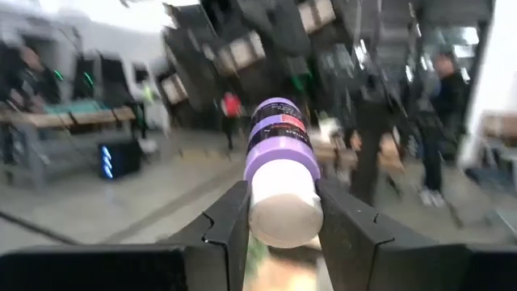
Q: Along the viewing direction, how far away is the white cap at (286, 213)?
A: 0.089 m
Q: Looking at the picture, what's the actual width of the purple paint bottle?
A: 0.030 m
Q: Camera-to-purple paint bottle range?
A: 0.097 m
